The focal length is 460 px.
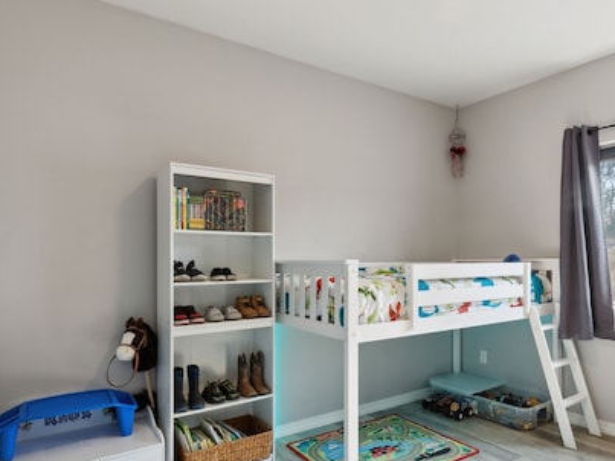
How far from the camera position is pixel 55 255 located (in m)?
2.45

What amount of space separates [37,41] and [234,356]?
1926 mm

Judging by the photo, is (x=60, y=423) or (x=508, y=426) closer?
(x=60, y=423)

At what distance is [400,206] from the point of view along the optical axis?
364cm

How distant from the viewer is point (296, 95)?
3183 mm

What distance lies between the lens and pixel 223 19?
271 cm

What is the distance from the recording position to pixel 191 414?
2523mm

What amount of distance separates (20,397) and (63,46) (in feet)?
5.66

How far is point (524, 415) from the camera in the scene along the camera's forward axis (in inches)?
113

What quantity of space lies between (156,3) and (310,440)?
2667 mm

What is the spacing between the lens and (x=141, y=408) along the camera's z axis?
8.45 feet

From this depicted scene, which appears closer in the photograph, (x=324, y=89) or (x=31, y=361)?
(x=31, y=361)

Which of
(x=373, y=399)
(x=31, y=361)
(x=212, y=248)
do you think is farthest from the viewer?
(x=373, y=399)

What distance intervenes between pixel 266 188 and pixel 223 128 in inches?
18.3

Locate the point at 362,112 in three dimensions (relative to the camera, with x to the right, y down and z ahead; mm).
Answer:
(426, -879, 3465)

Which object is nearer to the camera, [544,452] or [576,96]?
[544,452]

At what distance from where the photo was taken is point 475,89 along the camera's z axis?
11.6 ft

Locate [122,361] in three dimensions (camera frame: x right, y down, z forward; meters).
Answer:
(-0.95, 0.69, 2.53)

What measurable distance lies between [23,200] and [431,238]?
278 centimetres

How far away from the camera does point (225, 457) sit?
8.08 ft

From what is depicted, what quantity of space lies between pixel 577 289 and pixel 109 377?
9.18ft

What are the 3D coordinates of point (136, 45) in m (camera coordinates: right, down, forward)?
(-0.91, -1.00, 2.69)

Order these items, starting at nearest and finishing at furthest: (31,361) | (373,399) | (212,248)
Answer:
(31,361) → (212,248) → (373,399)
